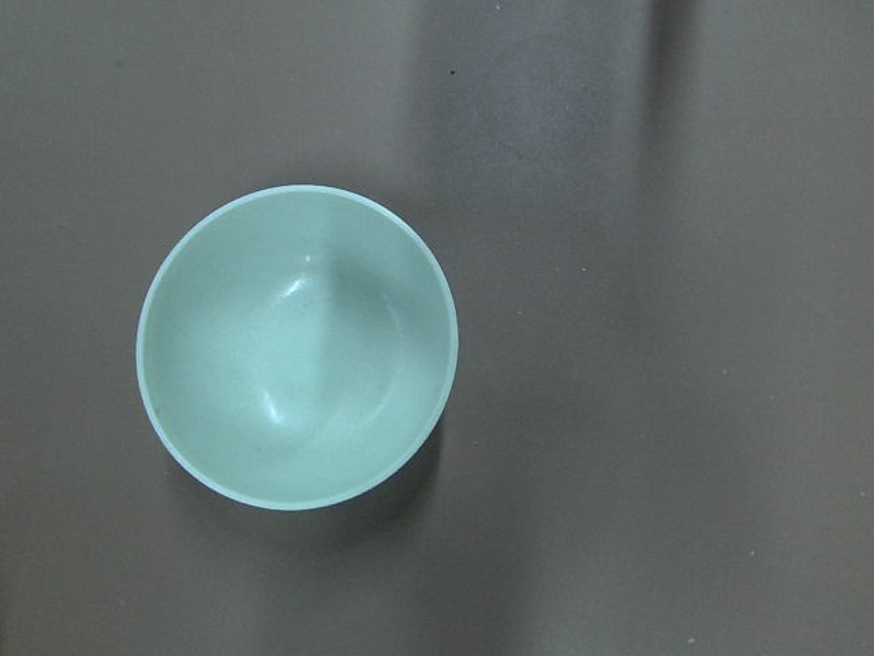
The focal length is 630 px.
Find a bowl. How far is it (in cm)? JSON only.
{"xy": [298, 328], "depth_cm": 31.2}
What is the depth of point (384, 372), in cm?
30.6
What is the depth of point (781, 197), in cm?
31.0
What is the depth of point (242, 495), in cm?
25.2
